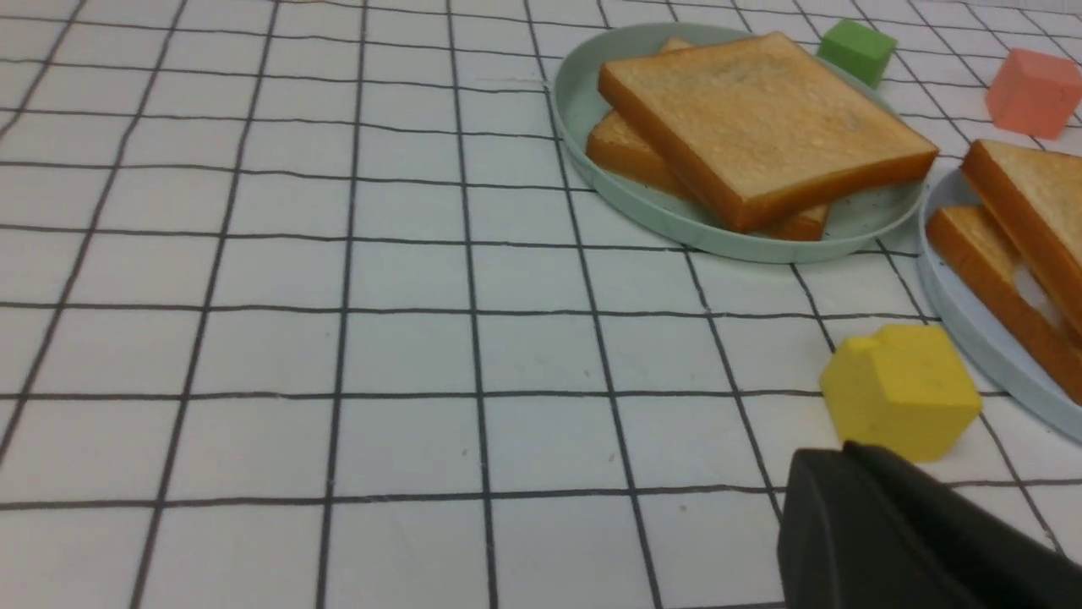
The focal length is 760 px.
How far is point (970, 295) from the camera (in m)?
0.340
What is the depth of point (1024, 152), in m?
0.347
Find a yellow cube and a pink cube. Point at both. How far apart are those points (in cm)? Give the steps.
Yellow cube: pixel (896, 383), depth ≈ 25.7 cm
Pink cube: pixel (1035, 91), depth ≈ 44.3 cm
Difference in the image plane ≈ 22.5 cm
Depth difference = 44.3 - 25.7 = 18.6 cm
Straight-line distance = √(difference in the image plane² + depth difference²) = √(22.5² + 18.6²) = 29.2 cm
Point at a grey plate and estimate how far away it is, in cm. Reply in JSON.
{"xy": [866, 214], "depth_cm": 36.8}
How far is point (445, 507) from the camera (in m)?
0.235
